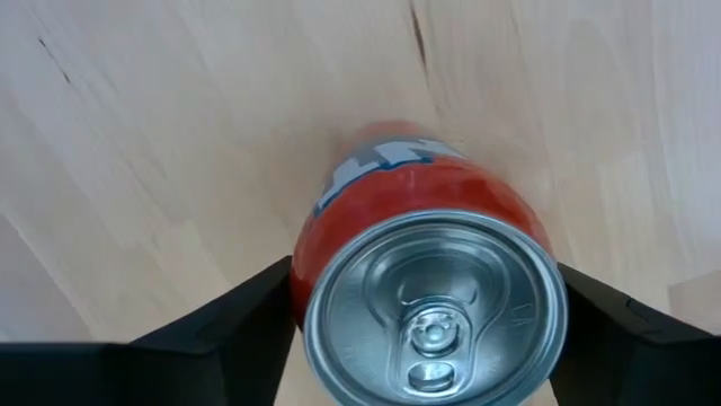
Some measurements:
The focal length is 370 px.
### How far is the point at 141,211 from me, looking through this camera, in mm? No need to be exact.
183mm

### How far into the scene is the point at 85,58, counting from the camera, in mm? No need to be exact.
160mm

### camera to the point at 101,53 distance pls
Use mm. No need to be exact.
160mm

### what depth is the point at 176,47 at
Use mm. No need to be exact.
159mm

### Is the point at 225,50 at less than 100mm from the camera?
no

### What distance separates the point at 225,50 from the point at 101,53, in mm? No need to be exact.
55mm

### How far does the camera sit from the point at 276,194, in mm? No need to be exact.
182mm

